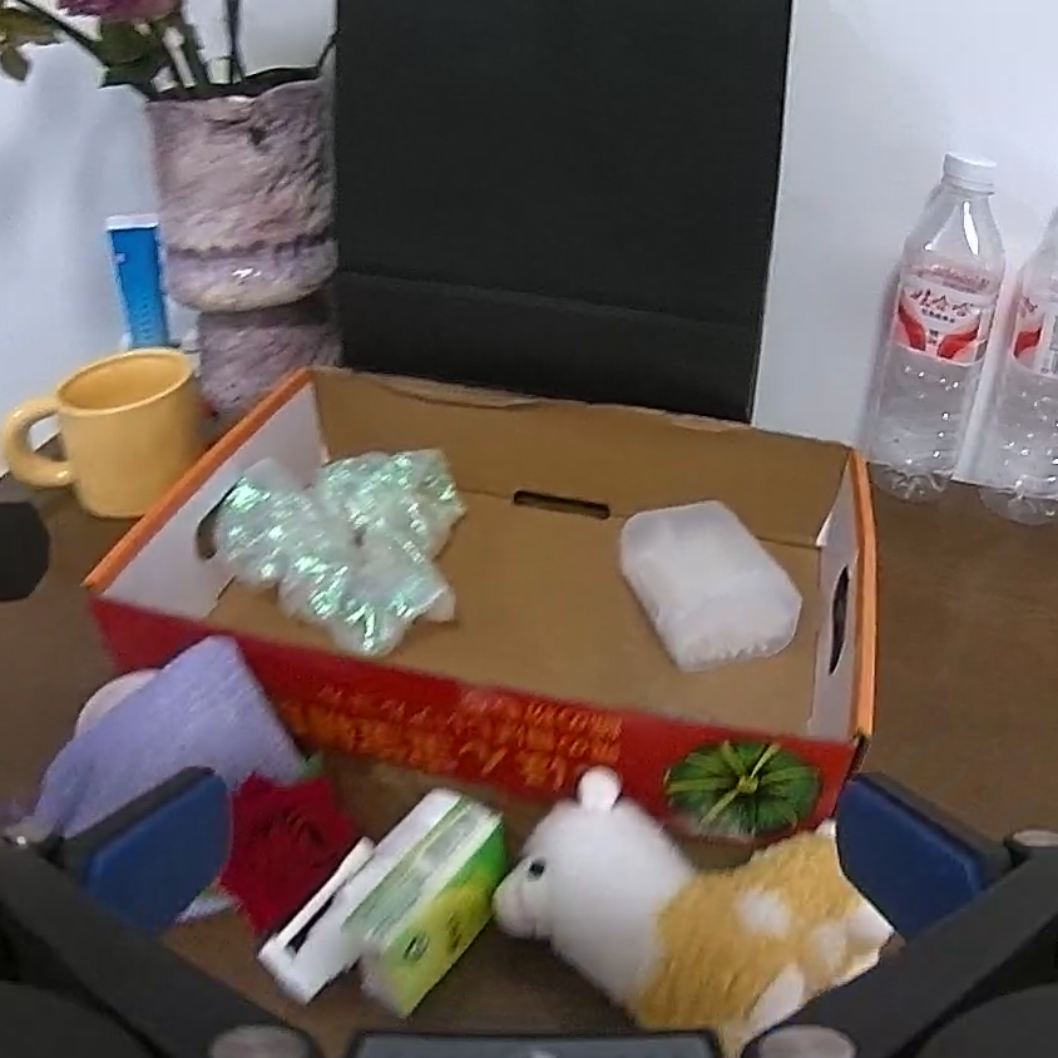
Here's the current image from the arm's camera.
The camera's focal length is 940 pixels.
Claim one: the black paper bag at (553,147) is bigger than the frosted plastic container at (713,594). Claim two: the frosted plastic container at (713,594) is bigger than the black paper bag at (553,147). Which claim is true, claim two or claim one?
a: claim one
b: claim two
a
Which would take more wrapping paper to cover completely, the frosted plastic container at (713,594) or the black paper bag at (553,147)?
a: the black paper bag
b: the frosted plastic container
a
